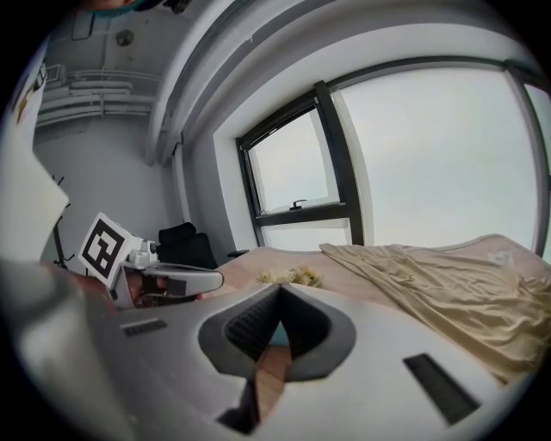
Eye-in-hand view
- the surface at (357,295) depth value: 0.29 meters
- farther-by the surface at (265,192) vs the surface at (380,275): 0.98 meters
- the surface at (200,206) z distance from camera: 1.46 meters
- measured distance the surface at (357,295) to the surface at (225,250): 1.24 meters
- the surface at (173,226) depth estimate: 1.58 meters
